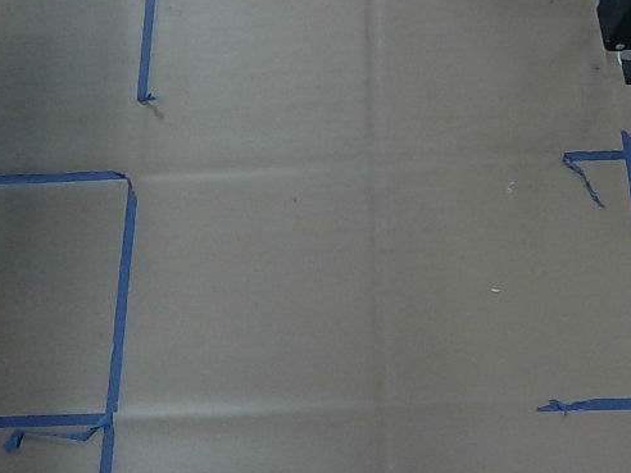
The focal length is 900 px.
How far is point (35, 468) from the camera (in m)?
0.780
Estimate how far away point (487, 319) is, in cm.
81.7
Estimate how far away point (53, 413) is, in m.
0.800
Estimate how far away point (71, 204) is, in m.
0.891
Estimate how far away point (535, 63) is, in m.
0.922
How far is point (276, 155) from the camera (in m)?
0.899
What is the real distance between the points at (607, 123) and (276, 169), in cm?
33.3
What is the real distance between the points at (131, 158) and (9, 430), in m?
0.279
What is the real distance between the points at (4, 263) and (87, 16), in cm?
29.0
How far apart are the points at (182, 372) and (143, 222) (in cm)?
15.6
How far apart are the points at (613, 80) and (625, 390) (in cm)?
31.3
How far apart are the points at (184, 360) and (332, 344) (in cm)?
13.6
